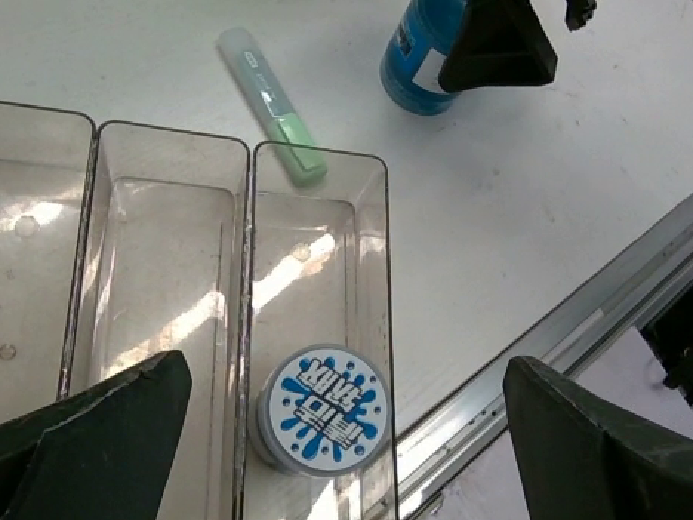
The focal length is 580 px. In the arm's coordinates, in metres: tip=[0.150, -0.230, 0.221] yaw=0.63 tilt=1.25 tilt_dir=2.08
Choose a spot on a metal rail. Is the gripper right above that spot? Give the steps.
Metal rail: pixel (598, 311)
Spot straight below the gripper: (256, 430)
Error right in the image: about 0.260 m
Error up in the image: about 0.107 m
Image right, in the arm's axes = (cos(yaw), sin(yaw)) = (cos(0.63), sin(0.63)) = (0.808, 0.589)
Image up, in the arm's axes = (-sin(yaw), cos(yaw)) = (-0.589, 0.808)
Move = error right * image right + error up * image up = 0.260 * (0.808, 0.589) + 0.107 * (-0.589, 0.808) = (0.147, 0.240) m
New position = tip + move = (0.150, -0.230) + (0.147, 0.240) = (0.297, 0.010) m
Distance to move = sqrt(0.147^2 + 0.240^2) = 0.281 m
Lined up (within 0.02 m)? 0.281 >= 0.02, so no
